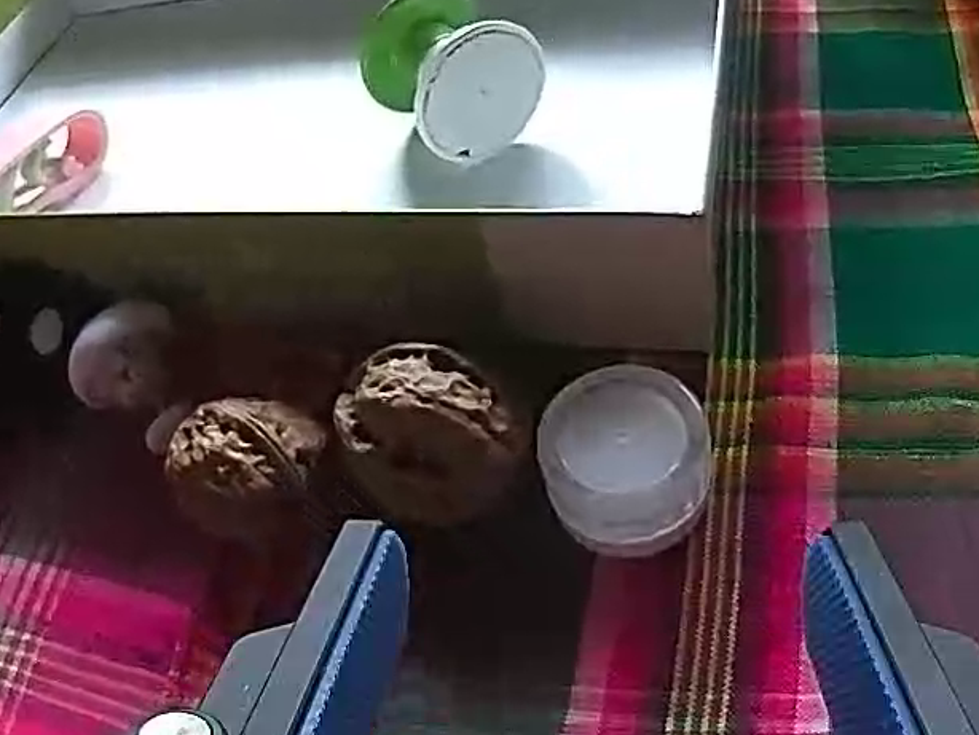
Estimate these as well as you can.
Q1. To slide the pink clip toward the centre of the photo, which side of it should you push on, right or left?
A1. Left

Q2. Which statement about distance from the camera is false: the pink clip is nearer or the white round lid is nearer?
A2. The pink clip is nearer

Q3. Rebuilding this photo as paper cutout layers, should the pink clip be placed behind the white round lid?
A3. Yes

Q4. If a person has spotted the white round lid, is looking leftward in the picture the right advice for finding the pink clip?
A4. Yes

